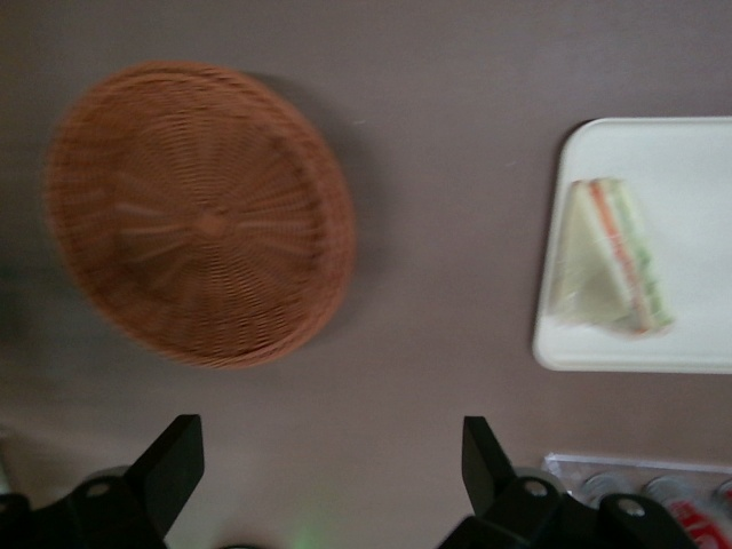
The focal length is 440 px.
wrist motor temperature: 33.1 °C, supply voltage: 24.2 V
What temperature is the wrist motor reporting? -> 33.1 °C
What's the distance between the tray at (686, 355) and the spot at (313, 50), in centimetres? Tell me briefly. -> Measured point to point, the tray at (686, 355) and the spot at (313, 50) are 50.3 cm apart.
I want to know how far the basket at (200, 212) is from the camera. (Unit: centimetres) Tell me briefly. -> The distance from the camera to the basket at (200, 212) is 45.0 cm.
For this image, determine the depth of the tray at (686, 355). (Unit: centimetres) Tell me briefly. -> The tray at (686, 355) has a depth from the camera of 48.8 cm.
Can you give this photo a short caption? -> Robot gripper over a tabletop with food and containers
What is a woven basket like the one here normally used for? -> Holding or serving food or small items
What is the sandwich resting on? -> The sandwich is on a white tray.
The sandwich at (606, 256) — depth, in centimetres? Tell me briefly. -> From the lens, the sandwich at (606, 256) is about 44.8 cm away.
